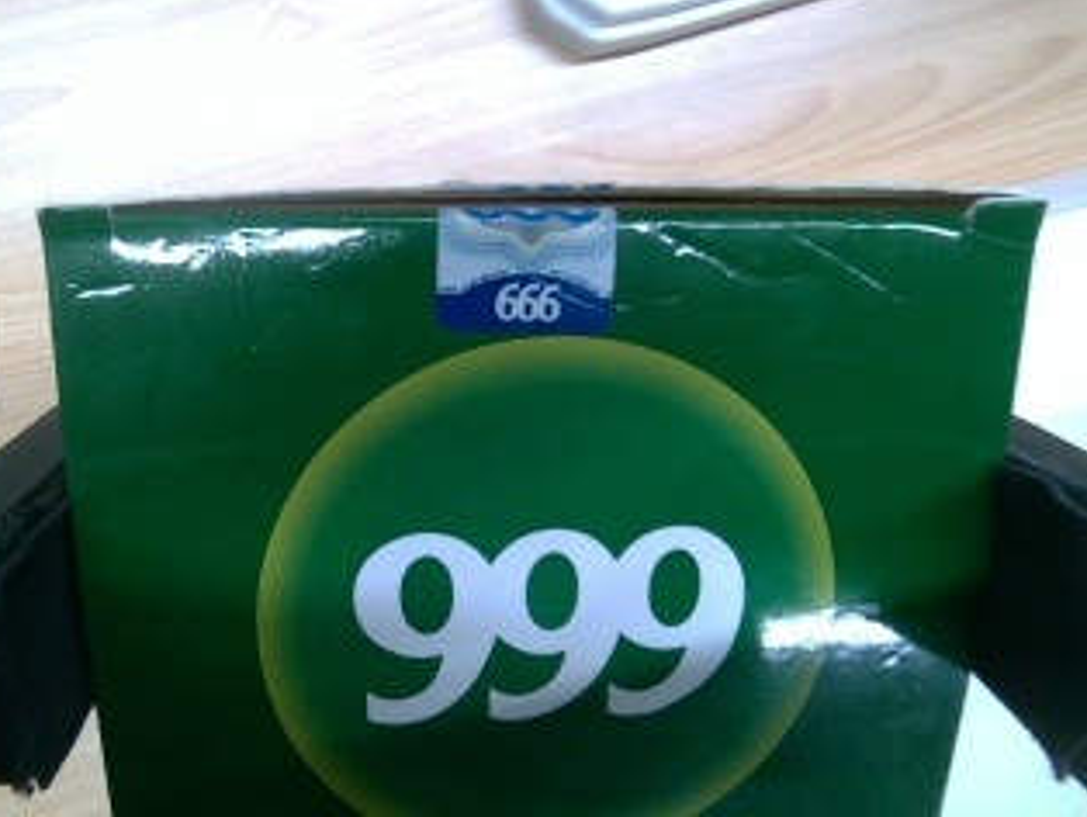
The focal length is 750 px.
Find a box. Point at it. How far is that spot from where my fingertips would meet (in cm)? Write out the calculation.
Where the fingertips would meet: at (500, 451), depth ≈ 11.4 cm
Box: at (534, 455), depth ≈ 6.7 cm
Forward = object depth - fingertip depth = 6.7 - 11.4 = -4.7 cm
Right of the fingertips ≈ -0.1 cm
Down from the fingertips ≈ -0.3 cm
Distance = sqrt(forward^2 + right^2 + down^2) = sqrt((-4.7)^2 + (-0.1)^2 + (-0.3)^2) = 4.7 cm
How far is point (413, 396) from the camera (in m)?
0.07
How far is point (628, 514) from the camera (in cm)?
6.8
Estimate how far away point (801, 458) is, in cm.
6.8
